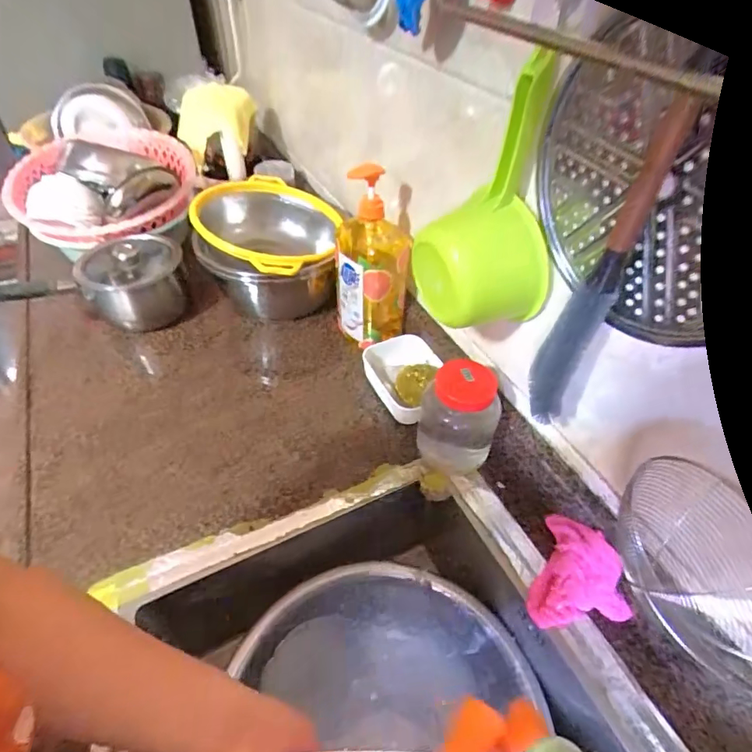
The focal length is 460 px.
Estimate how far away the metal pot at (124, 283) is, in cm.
82.7
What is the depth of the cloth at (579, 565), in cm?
51.4
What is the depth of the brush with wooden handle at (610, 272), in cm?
40.0
